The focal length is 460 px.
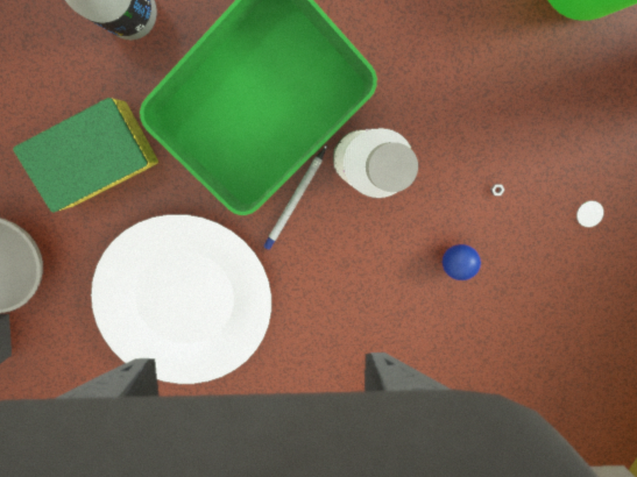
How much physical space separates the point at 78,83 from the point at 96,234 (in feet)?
0.439

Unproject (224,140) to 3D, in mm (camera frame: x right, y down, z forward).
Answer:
(-84, -87, 400)

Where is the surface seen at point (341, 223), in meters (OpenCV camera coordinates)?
(0.021, -0.014, 0.427)

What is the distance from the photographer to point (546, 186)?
1.414 feet

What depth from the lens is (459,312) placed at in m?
0.453

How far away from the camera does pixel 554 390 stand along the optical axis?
47.8cm

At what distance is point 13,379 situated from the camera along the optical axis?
44.0 cm

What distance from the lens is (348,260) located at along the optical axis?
1.426 feet

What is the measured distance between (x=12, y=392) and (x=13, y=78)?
0.303 meters

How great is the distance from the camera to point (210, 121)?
396 mm

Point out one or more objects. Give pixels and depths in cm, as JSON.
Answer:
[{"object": "pen", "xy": [295, 199], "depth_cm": 41.2}, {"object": "nut", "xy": [494, 186], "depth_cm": 42.3}, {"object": "tray", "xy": [259, 92], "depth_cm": 39.4}, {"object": "bottle", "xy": [380, 165], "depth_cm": 27.7}, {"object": "ball", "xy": [461, 262], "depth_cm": 40.8}, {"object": "sponge", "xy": [86, 154], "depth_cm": 36.3}]

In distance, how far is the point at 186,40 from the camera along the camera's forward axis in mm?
384

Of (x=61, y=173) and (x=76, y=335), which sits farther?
(x=76, y=335)

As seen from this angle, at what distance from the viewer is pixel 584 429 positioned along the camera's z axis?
1.609 ft

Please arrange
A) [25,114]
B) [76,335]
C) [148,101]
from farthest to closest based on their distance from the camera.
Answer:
[76,335] → [25,114] → [148,101]

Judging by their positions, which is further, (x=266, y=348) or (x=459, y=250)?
(x=266, y=348)

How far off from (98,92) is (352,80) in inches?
8.69

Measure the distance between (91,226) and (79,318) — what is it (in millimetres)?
93
